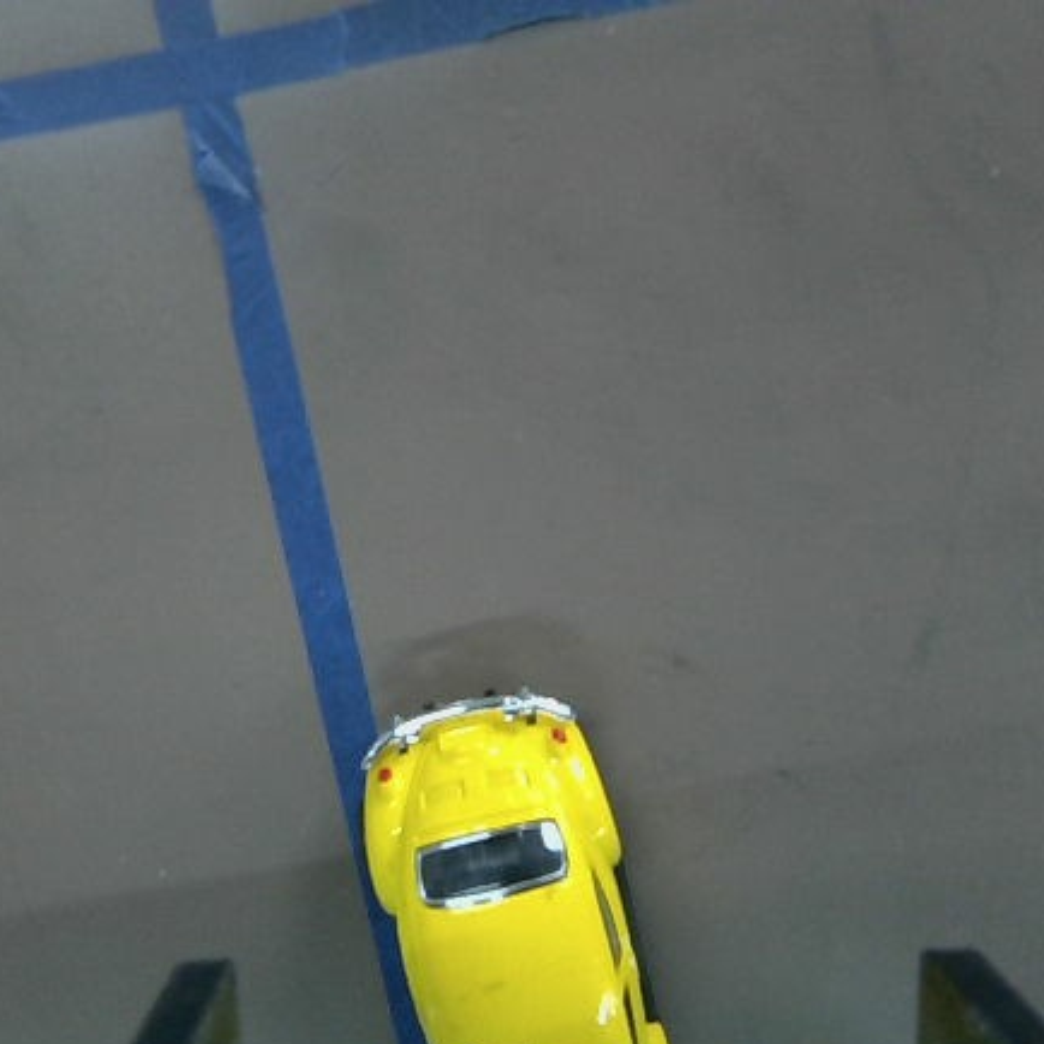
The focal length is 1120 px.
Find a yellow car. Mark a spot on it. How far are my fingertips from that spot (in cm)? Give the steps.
Where the fingertips would meet: pixel (570, 980), depth ≈ 16.0 cm
Yellow car: pixel (491, 831), depth ≈ 19.0 cm
Forward = object depth - fingertip depth = 19.0 - 16.0 = 3.0 cm
Right of the fingertips ≈ -1.1 cm
Down from the fingertips ≈ -1.4 cm
Distance = √(forward² + right² + down²) = √(3.0² + (-1.1)² + (-1.4)²) = 3.5 cm
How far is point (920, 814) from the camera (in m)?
0.23
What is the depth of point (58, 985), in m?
0.23
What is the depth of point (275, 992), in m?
0.23
